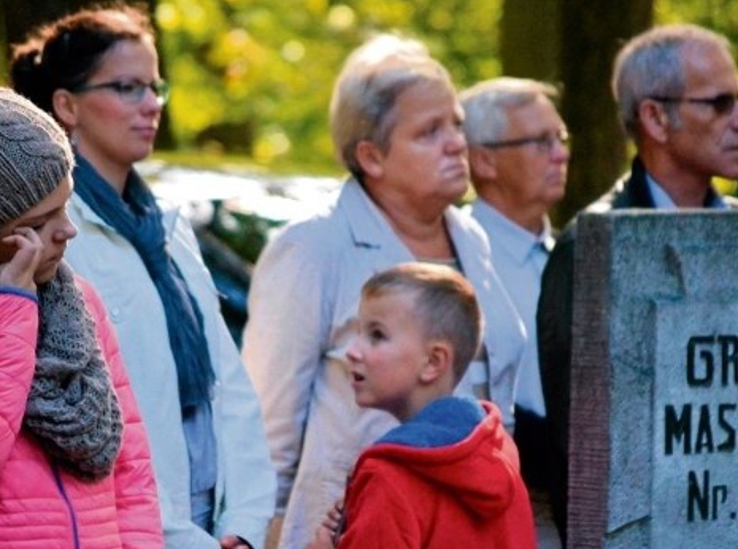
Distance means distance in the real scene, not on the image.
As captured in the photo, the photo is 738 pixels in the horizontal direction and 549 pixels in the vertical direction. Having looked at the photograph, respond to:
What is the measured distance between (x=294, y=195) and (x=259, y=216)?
592 mm

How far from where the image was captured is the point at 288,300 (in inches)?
430

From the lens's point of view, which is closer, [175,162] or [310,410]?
[310,410]

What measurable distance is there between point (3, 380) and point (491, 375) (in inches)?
157

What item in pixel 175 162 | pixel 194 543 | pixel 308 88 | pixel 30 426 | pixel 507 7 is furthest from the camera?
pixel 308 88

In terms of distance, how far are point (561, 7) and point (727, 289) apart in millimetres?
10782

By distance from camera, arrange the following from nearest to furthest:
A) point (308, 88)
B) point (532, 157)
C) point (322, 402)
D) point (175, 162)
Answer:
point (322, 402)
point (532, 157)
point (175, 162)
point (308, 88)

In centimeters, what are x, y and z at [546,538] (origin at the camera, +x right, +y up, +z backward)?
(52, -77, -1146)

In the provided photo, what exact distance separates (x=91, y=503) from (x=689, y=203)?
4.87 metres

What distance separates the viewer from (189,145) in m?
45.5

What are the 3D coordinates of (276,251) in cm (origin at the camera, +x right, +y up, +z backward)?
(-26, 7, -1107)

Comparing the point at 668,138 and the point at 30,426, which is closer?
the point at 30,426

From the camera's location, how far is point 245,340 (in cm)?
1136

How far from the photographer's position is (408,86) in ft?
37.6

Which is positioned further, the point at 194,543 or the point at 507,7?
the point at 507,7

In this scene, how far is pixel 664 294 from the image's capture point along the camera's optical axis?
9.99m

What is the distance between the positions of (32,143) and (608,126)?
42.8 feet

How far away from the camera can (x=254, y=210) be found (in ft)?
52.1

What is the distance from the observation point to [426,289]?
31.6 feet

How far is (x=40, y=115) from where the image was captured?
7.87m

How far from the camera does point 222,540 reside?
31.2 feet

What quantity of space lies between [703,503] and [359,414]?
1.22 m

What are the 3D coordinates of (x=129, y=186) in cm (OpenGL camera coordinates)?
(-61, 23, -1000)
